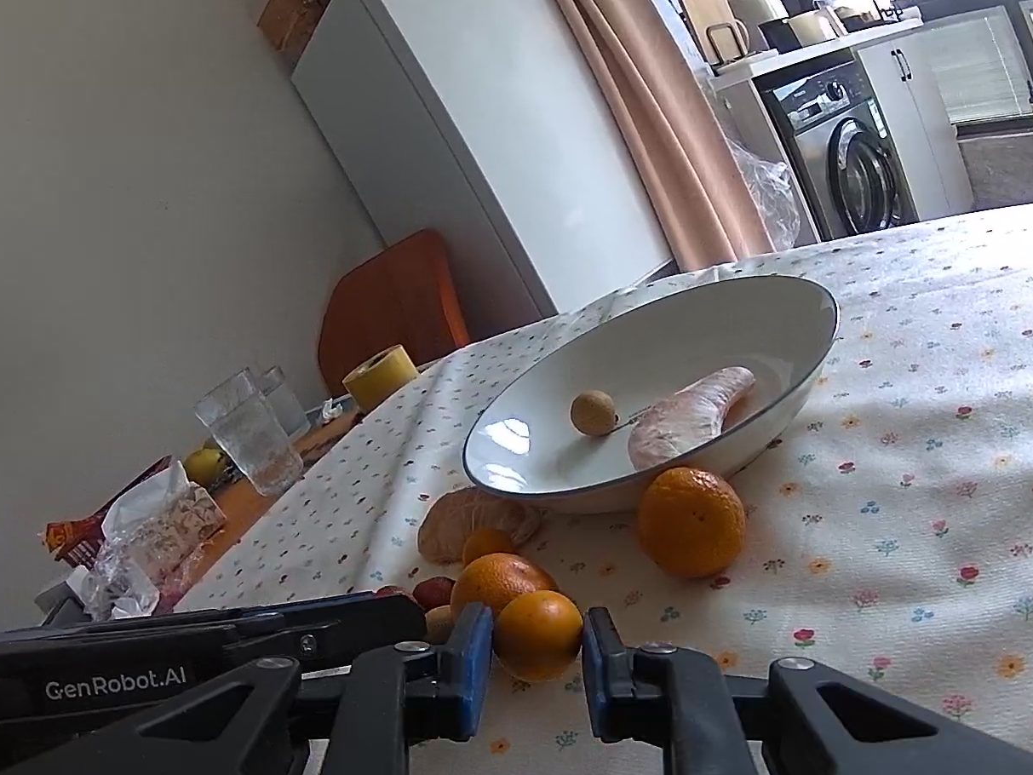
The white dish at pixel (770, 325) and the fridge at pixel (453, 94) sit about 904 millimeters from each other.
To fit around the orange at pixel (690, 517), the fingers should spread 38 millimeters.
Between the fridge at pixel (453, 94) and the orange at pixel (690, 517), the one lying at greater depth is the fridge.
